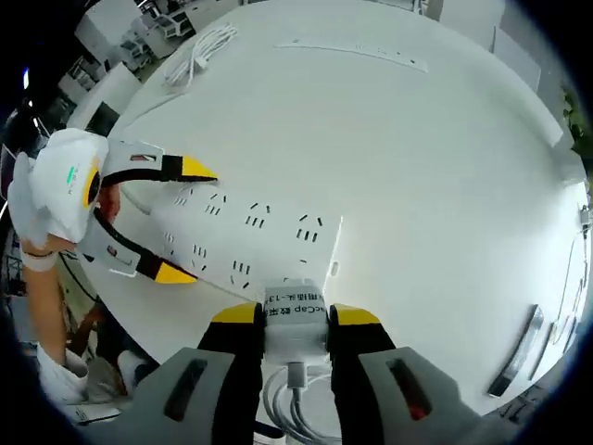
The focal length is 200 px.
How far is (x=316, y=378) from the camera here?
0.494 feet

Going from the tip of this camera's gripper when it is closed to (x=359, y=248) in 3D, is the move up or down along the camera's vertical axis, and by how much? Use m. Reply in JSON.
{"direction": "up", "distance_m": 0.029}

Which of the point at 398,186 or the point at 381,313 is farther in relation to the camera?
the point at 398,186

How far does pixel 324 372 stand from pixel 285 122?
0.923ft

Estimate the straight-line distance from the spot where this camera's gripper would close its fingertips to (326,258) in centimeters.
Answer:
4.8

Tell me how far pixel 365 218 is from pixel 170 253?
206mm

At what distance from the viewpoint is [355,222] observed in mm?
180

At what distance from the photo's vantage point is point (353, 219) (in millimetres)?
181

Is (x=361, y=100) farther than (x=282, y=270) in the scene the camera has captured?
Yes

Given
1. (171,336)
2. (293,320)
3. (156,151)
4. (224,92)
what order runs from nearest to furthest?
(293,320)
(156,151)
(171,336)
(224,92)

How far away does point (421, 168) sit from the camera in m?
0.181

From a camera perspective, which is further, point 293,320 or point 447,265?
point 447,265

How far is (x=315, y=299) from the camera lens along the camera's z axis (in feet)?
0.334

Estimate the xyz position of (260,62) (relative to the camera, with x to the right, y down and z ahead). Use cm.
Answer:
(-6.3, -28.3, 26.1)

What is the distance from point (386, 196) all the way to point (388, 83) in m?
0.187

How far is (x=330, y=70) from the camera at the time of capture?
23.2cm

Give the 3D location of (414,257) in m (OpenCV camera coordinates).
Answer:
(0.116, 0.035, 0.164)

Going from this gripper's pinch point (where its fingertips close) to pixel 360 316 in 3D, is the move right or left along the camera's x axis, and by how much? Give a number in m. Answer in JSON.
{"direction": "right", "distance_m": 0.021}

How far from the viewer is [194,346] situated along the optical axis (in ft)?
0.568

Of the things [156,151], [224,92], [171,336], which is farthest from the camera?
[224,92]

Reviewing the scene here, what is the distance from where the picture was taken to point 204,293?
0.185 metres

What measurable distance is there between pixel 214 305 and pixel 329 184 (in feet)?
0.570

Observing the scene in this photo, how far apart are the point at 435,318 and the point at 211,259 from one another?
9.25 inches

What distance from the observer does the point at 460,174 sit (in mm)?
172

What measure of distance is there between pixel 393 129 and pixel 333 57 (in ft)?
0.587

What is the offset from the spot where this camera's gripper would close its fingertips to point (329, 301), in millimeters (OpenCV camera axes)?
(19, 19, 40)

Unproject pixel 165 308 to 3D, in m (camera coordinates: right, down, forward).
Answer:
(-0.164, 0.110, 0.188)
